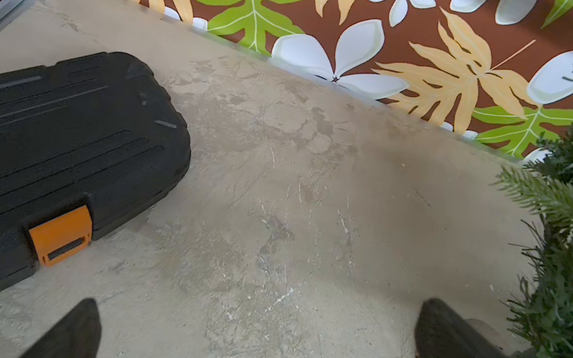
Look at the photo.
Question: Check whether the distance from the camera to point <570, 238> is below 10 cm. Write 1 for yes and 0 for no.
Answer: 0

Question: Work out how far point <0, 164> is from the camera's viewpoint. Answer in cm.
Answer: 22.3

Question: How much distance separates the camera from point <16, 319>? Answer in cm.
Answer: 24.6

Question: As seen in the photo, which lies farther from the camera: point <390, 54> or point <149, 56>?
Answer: point <390, 54>

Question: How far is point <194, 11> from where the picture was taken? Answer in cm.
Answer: 49.0

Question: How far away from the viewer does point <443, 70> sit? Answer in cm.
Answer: 54.1

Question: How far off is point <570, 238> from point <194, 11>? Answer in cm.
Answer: 49.0

